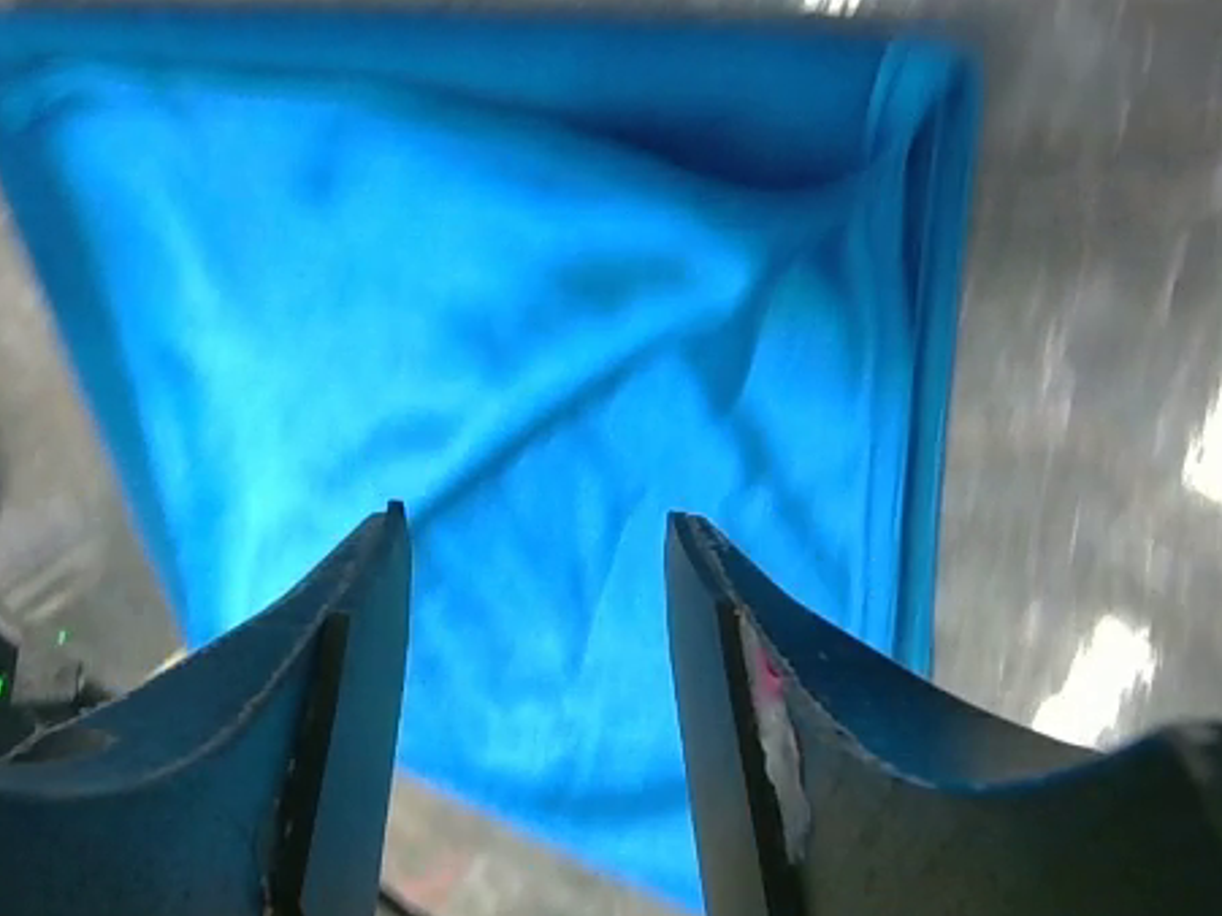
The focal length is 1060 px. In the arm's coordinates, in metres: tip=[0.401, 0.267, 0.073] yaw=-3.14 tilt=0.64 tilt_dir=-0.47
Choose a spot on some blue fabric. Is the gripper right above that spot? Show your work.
Blue fabric: at (545, 280)
Spot straight below the gripper: (724, 348)
Gap right in the image ≈ -0.036 m
Gap up in the image ≈ 0.005 m
Image right, in the arm's axes = (cos(yaw), sin(yaw)) = (cos(-3.14), sin(-3.14)) = (-1.000, -0.002)
Image up, in the arm's axes = (-sin(yaw), cos(yaw)) = (0.002, -1.000)
Move = gap right × image right + gap up × image up = -0.036 × (-1.000, -0.002) + 0.005 × (0.002, -1.000) = (0.036, -0.005) m
New position = tip + move = (0.401, 0.267) + (0.036, -0.005) = (0.437, 0.262) m
Distance to move = √(0.036² + (-0.005)²) = 0.036 m
Lined up (within 0.02 m)? 0.036 ≥ 0.02, so no
